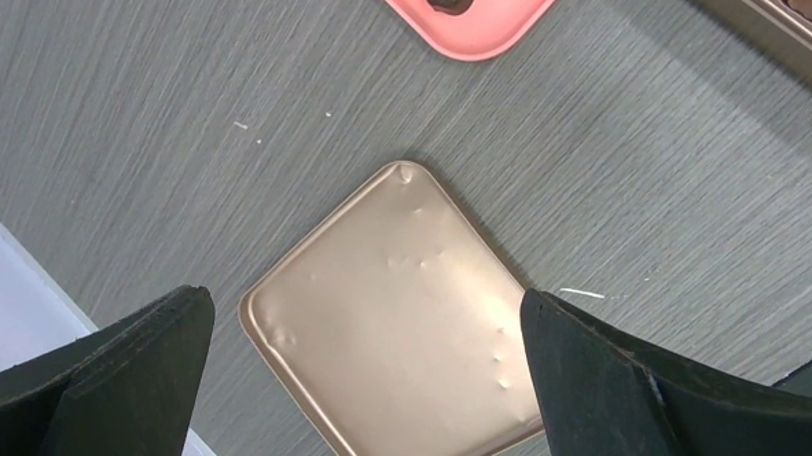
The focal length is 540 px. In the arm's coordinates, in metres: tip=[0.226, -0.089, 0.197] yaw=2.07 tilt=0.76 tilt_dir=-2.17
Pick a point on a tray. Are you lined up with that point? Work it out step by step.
Tray: at (384, 322)
Going straight down, the gripper lands at: (493, 198)
Offset right in the image ≈ -0.068 m
Offset up in the image ≈ -0.088 m
Image right, in the arm's axes = (cos(yaw), sin(yaw)) = (cos(2.07), sin(2.07)) = (-0.479, 0.878)
Image up, in the arm's axes = (-sin(yaw), cos(yaw)) = (-0.878, -0.479)
Move = offset right × image right + offset up × image up = -0.068 × (-0.479, 0.878) + (-0.088) × (-0.878, -0.479) = (0.110, -0.018) m
New position = tip + move = (0.226, -0.089) + (0.110, -0.018) = (0.336, -0.107) m
Length of the move = √(0.110² + (-0.018)²) = 0.111 m
Lined up (within 0.02 m)? 0.111 ≥ 0.02, so no
